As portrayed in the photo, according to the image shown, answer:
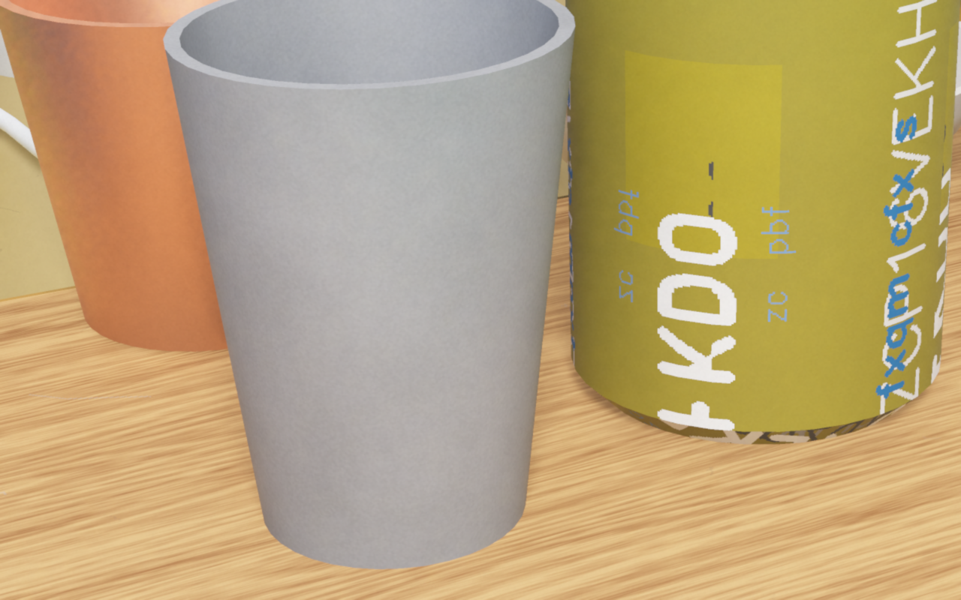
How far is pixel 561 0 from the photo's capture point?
81.4cm

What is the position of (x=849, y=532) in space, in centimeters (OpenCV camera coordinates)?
(7.3, 4.6, 44.1)

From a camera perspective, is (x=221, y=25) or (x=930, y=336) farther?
(x=930, y=336)

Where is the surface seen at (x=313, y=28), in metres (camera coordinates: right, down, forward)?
(-0.034, -0.055, 0.451)

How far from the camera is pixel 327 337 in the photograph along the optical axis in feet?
1.339

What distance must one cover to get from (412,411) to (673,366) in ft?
0.251

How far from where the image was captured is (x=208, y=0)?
1.870 ft

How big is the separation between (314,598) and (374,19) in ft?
0.389

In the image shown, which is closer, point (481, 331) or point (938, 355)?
point (481, 331)

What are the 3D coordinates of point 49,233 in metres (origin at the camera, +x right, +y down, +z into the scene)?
(-0.118, -0.018, 0.607)

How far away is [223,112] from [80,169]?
0.126 meters

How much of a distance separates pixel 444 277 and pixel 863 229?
0.328 ft

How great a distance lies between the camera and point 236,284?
0.416 metres

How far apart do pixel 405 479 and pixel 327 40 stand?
0.094m

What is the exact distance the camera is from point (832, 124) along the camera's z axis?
444 mm

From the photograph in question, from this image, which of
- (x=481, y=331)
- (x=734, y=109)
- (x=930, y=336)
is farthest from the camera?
(x=930, y=336)

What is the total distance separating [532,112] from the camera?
40.1 centimetres

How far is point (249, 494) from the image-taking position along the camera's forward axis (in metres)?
0.463

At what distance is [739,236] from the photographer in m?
0.453

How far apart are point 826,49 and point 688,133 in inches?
1.28

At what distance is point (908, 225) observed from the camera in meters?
0.462

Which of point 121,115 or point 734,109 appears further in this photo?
point 121,115

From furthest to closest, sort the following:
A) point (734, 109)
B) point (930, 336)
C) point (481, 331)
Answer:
point (930, 336), point (734, 109), point (481, 331)
